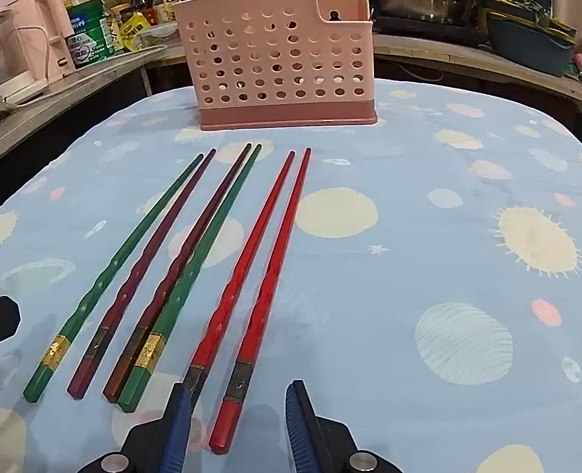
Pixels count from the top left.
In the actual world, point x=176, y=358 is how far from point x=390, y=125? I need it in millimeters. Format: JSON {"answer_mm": 301}
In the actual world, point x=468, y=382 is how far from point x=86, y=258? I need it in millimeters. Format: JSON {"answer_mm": 238}
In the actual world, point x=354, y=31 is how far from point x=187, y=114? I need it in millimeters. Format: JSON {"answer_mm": 233}
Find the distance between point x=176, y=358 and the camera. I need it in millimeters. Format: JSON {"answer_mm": 153}
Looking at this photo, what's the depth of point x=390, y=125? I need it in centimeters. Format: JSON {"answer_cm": 34.8}
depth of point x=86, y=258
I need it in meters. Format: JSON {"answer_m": 0.219}
